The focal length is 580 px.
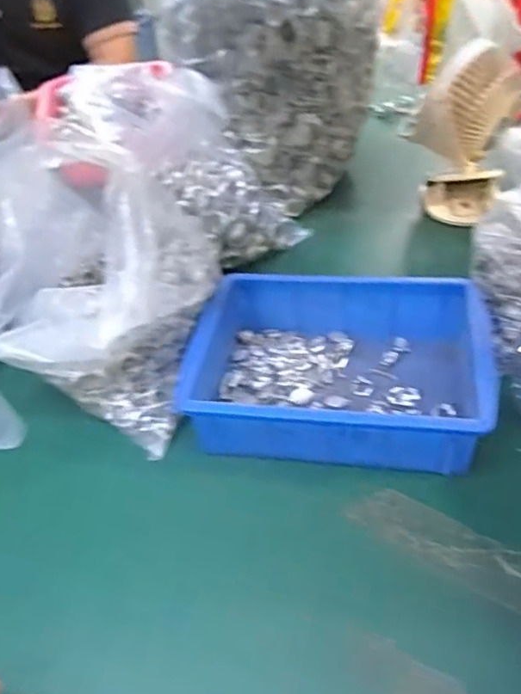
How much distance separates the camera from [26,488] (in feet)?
1.60

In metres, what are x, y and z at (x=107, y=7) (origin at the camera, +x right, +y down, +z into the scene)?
(-0.288, -0.641, 1.095)

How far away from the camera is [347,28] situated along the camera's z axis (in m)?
0.68

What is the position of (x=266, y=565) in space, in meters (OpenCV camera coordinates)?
(0.005, 0.176, 0.466)

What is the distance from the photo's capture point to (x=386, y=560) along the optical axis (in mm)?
436

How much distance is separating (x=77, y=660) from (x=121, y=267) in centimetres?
29.3

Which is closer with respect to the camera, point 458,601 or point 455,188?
point 458,601

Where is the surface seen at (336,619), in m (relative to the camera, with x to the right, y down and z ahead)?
(0.057, 0.207, 0.437)

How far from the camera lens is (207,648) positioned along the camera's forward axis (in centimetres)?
44.6

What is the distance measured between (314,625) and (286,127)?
567 mm

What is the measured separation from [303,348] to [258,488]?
149 mm

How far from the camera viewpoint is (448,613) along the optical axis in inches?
15.63

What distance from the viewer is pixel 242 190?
2.137ft

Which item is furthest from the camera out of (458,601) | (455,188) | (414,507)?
(455,188)

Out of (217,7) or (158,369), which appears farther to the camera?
(217,7)

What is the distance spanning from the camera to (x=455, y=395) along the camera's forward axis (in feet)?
1.65

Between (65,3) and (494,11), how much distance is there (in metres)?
1.59

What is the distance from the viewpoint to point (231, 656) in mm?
443

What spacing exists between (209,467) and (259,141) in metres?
0.44

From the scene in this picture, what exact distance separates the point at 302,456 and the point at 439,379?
0.15 m

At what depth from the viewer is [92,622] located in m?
0.44

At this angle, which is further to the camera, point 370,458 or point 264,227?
point 264,227

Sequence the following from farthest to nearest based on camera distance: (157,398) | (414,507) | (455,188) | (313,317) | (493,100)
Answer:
(455,188) → (493,100) → (313,317) → (157,398) → (414,507)
